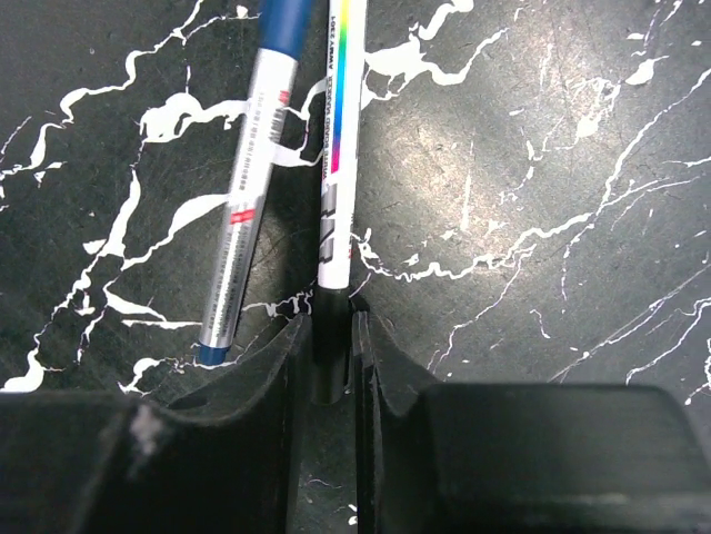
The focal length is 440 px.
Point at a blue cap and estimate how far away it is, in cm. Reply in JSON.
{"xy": [284, 17], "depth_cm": 12.0}
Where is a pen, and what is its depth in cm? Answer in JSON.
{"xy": [347, 17], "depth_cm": 12.0}
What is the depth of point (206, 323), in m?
0.147
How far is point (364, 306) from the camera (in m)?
0.151
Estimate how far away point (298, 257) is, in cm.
14.7
